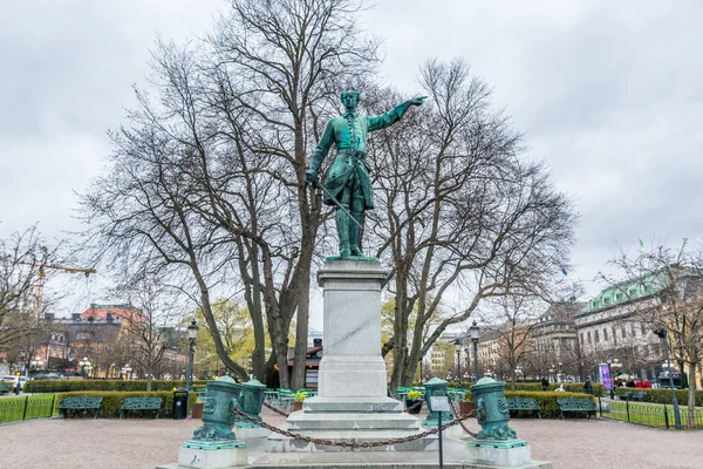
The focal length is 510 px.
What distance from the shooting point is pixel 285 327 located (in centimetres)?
2166

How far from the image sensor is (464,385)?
41844 millimetres

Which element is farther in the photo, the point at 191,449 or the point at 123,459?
the point at 123,459

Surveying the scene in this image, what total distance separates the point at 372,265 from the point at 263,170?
11.8m

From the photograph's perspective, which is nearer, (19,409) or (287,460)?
(287,460)

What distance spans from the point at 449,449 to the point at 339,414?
1849mm

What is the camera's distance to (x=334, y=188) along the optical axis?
9500mm

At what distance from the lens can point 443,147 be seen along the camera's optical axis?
73.4 ft

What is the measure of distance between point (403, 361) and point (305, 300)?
5.44 meters

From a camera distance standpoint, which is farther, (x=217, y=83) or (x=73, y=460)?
(x=217, y=83)

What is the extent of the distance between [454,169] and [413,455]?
17846 millimetres

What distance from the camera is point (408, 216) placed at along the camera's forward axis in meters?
23.8

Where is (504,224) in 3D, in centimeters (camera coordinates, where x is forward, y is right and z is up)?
(2178, 658, 43)

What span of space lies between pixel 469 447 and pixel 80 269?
17.2 m

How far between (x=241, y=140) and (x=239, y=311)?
29.3 m

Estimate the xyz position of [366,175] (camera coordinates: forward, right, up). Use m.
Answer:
(9.59, 0.28, 1.12)

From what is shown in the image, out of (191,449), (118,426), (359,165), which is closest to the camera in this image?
(191,449)

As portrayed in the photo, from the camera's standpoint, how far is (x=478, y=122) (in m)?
22.2

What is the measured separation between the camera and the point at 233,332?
48.4m

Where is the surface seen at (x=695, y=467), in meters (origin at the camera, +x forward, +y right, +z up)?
(9.33, 6.33, -4.28)

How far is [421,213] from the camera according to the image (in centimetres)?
2525

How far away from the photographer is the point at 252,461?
6957 mm

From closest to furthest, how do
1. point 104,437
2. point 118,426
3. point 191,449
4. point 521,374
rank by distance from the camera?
point 191,449 < point 104,437 < point 118,426 < point 521,374
